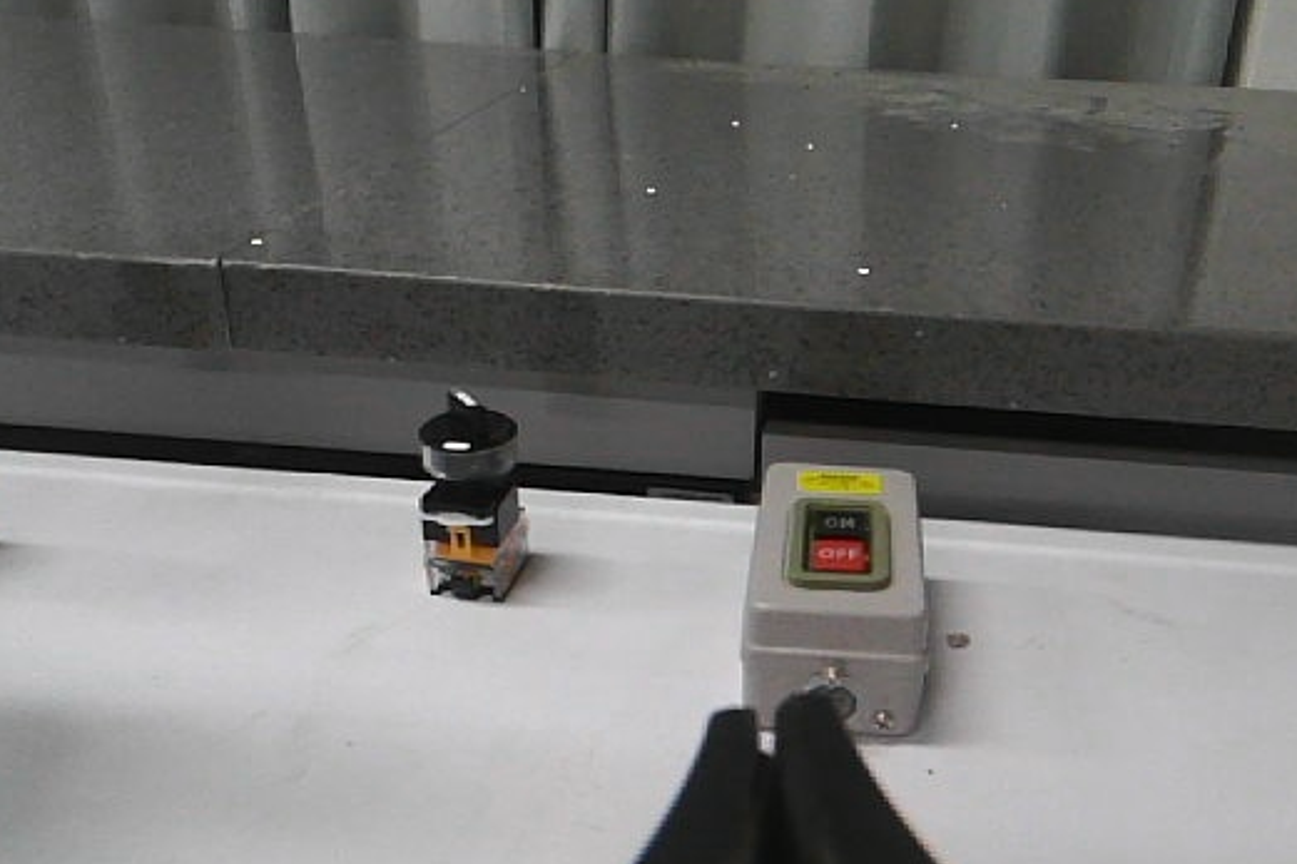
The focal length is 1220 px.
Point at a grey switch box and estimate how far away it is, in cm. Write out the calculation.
Position in the image: (837, 613)
Endpoints: (747, 594), (923, 603)
Apparent span = √((923 - 747)² + (603 - 594)²) = 176 px
True span ≈ 5.5 cm
Distance from the camera = focal length · true span / apparent span = 1220 · 5.5 / 176 = 38.1 cm
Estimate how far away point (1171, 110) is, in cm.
92.4
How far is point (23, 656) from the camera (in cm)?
42.0
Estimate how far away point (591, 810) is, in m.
0.37
